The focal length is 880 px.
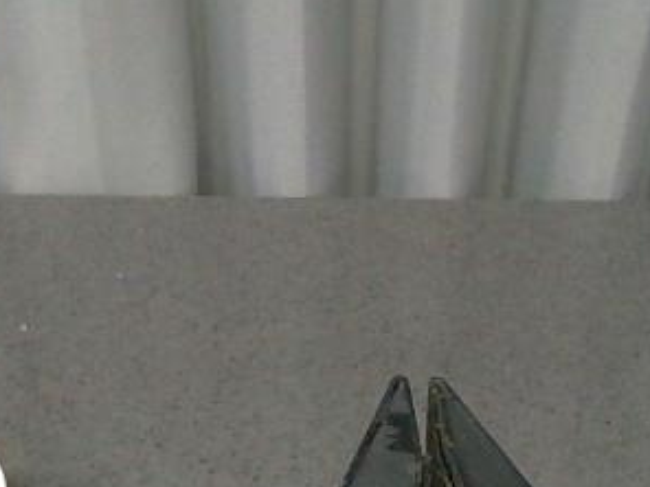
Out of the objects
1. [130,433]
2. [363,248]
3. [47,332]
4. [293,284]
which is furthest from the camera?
[363,248]

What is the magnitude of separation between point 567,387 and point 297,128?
0.966 feet

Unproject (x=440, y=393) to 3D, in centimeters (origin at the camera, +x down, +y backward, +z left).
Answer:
(1.7, -10.1, -1.3)

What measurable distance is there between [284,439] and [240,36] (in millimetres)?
320

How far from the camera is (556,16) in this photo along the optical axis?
0.673 metres

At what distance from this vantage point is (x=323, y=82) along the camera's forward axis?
685 millimetres

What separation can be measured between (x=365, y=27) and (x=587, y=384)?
0.323m

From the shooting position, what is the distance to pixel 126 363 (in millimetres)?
547

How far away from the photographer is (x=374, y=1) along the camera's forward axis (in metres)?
0.672

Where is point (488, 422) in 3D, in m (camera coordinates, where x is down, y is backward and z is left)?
(0.102, -0.504, -0.093)

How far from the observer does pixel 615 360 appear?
55.0 centimetres

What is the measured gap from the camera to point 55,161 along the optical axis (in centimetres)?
71.3

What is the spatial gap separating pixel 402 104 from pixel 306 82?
0.087m

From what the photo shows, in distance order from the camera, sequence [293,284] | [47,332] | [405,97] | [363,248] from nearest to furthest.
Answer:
[47,332], [293,284], [363,248], [405,97]

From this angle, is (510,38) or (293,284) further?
(510,38)

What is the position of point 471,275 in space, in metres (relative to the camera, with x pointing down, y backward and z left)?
(0.022, -0.628, -0.104)

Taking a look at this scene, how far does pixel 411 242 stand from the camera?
66.5 centimetres

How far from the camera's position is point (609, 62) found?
67.0 cm

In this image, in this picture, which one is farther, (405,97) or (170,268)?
(405,97)

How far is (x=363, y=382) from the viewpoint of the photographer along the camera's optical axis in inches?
20.92

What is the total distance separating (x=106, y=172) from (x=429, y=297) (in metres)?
0.287

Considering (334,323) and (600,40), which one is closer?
(334,323)

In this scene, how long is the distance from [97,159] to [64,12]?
0.411ft
